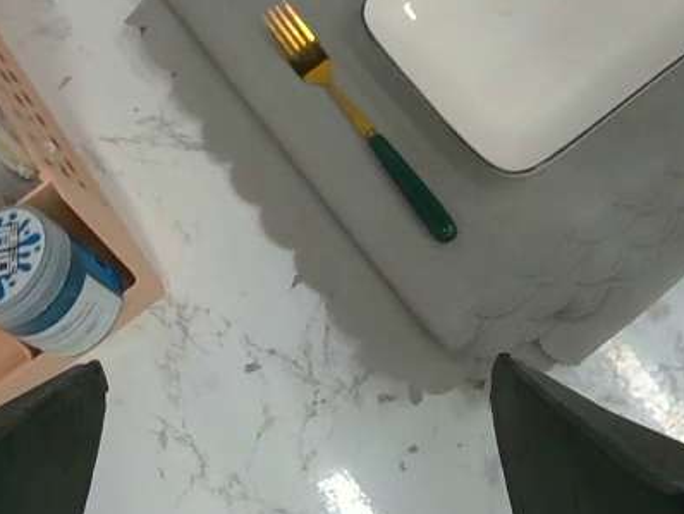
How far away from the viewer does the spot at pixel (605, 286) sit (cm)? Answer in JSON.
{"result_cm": 39.4}
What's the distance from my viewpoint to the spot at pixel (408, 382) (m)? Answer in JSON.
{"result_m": 0.404}
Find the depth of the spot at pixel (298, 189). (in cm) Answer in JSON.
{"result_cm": 43.5}
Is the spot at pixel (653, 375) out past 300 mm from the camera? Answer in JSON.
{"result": true}
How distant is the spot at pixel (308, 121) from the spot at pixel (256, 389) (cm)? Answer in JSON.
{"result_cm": 17.4}
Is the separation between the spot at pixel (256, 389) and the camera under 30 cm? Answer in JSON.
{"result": false}
